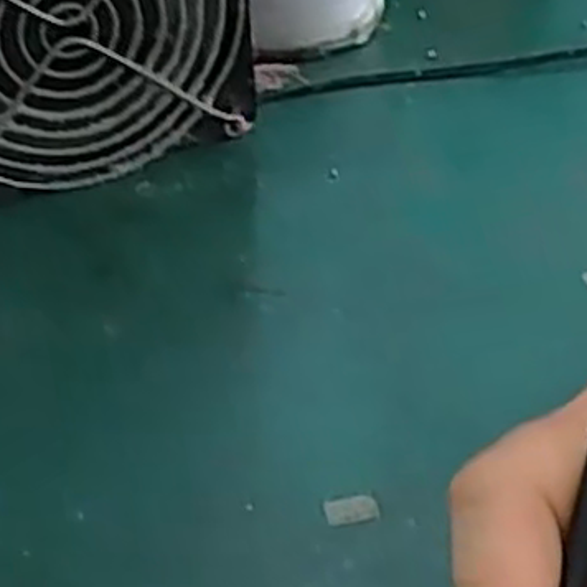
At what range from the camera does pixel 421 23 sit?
47.2 cm

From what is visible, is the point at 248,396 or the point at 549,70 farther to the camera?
the point at 549,70

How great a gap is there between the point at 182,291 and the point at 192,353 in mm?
27

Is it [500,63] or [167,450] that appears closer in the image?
[167,450]

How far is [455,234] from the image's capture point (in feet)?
1.27

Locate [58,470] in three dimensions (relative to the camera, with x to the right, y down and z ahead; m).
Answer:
(-0.062, 0.047, 0.310)

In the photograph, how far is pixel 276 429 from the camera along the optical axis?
0.32m

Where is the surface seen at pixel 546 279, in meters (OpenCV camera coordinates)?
(0.080, -0.004, 0.369)

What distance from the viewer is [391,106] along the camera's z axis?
0.44 metres

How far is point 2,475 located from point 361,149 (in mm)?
176

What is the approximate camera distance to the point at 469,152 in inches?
16.44

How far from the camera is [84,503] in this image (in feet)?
0.99

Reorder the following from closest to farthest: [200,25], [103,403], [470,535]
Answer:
1. [470,535]
2. [103,403]
3. [200,25]

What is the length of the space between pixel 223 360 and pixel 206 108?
10.8cm

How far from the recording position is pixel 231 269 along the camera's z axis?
0.37 metres

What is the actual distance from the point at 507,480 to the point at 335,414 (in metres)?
0.14

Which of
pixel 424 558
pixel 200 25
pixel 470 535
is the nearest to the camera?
pixel 470 535

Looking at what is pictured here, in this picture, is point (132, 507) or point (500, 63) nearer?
point (132, 507)

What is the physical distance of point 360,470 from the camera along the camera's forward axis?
1.016 ft

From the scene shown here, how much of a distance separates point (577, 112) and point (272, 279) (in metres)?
0.15

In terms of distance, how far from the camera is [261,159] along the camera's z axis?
0.41 metres

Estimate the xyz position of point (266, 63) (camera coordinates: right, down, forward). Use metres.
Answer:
(-0.010, -0.087, 0.442)

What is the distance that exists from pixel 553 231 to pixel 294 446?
0.13 metres
